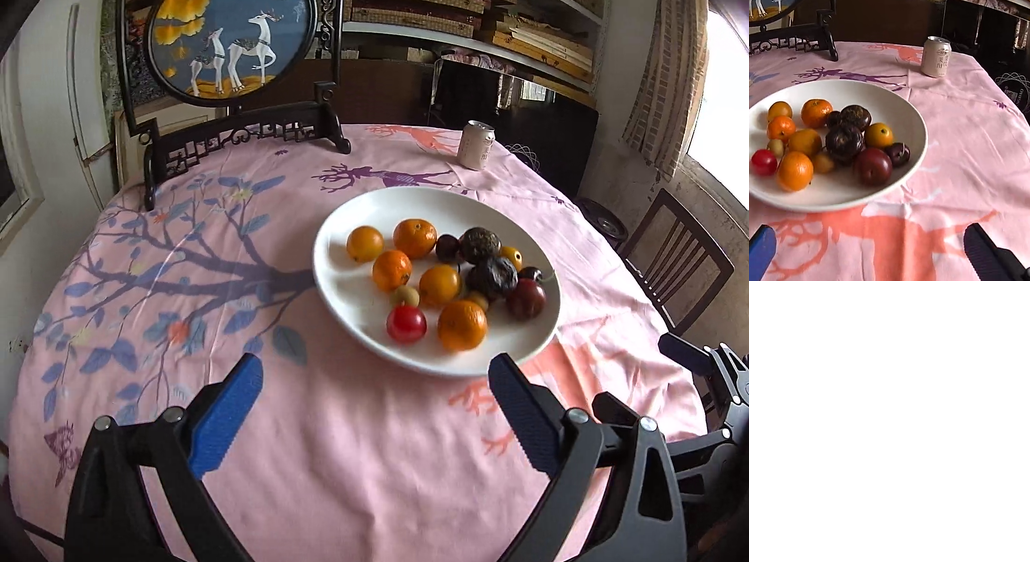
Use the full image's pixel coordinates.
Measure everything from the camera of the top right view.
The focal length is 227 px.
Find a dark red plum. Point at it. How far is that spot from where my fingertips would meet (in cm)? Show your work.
Where the fingertips would meet: at (873, 224), depth ≈ 12.9 cm
Dark red plum: at (872, 166), depth ≈ 22.4 cm
Ahead = object depth - fingertip depth = 22.4 - 12.9 = 9.5 cm
Right of the fingertips ≈ 0.0 cm
Down from the fingertips ≈ -3.2 cm
Total distance = √(ahead² + right² + down²) = √(9.5² + 0.0² + (-3.2)²) = 10.0 cm
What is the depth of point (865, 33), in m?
1.093
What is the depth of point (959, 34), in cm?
98.2
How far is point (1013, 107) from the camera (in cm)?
39.4
